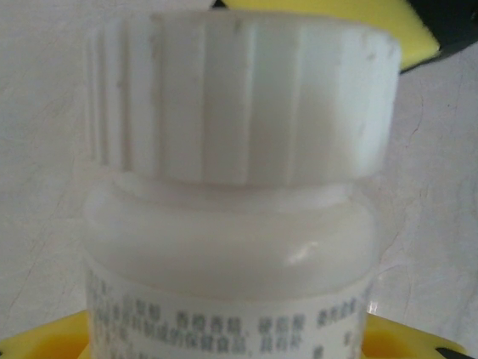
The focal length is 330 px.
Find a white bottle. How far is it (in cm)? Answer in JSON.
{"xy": [236, 123], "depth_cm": 4.6}
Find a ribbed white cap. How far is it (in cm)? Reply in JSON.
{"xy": [236, 98], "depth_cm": 4.6}
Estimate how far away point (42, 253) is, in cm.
26.8
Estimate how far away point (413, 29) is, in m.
0.084
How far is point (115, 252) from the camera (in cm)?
5.2
